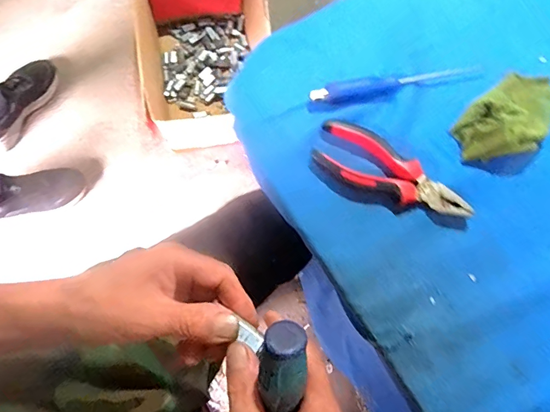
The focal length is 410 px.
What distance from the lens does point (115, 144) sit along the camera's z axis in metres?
1.054

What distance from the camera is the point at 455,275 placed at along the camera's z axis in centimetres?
38.1

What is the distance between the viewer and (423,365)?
35.5 cm

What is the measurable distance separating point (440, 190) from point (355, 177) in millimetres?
83

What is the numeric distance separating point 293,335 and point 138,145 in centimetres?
92.8

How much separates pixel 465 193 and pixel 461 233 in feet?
0.139

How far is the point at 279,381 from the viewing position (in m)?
0.238

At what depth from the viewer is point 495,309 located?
0.370 meters

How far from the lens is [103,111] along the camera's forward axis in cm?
106.1

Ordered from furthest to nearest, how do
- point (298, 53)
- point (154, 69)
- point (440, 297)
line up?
point (154, 69), point (298, 53), point (440, 297)

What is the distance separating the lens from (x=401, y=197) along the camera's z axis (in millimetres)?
378

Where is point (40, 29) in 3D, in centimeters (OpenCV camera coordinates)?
(-62.7, -47.3, 110.7)

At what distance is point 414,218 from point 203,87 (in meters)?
0.836

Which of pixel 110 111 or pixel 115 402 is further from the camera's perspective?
pixel 110 111

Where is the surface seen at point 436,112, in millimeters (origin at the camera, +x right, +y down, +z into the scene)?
(168, -97, 419)

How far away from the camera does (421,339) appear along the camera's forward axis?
1.176 ft

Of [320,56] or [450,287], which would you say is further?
[320,56]

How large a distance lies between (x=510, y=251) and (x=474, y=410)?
0.149 metres

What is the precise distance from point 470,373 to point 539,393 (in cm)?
6.4

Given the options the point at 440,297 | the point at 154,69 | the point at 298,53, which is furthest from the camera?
the point at 154,69

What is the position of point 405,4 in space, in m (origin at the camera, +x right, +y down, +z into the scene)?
(0.144, -0.222, 0.446)

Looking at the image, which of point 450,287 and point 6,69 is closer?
point 450,287

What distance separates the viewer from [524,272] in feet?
1.252
